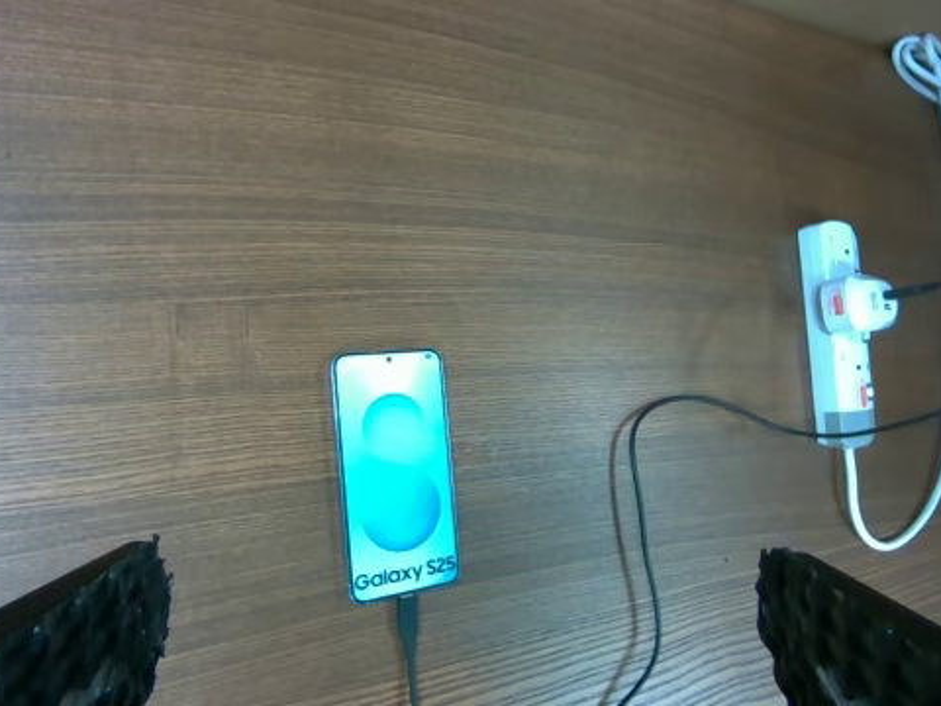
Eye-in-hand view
how big is the phone lengthwise
(in centimeters) Answer in a sentence. That's around 14.3 cm.
How wide is the phone from the gripper's point of view in centimeters? Tell me briefly. Probably around 6.9 cm.
